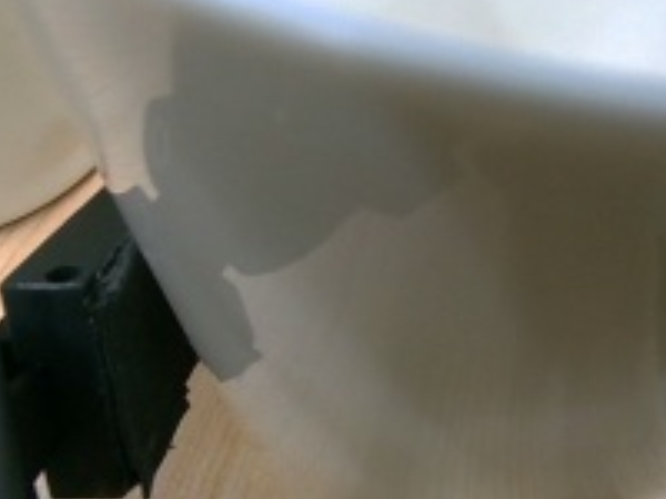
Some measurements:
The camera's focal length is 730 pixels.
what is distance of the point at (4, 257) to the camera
0.143 m.
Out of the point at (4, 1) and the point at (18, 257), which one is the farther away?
The point at (18, 257).
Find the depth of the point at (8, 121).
0.128 m.
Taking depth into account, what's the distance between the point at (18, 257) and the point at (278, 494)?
0.067 m.
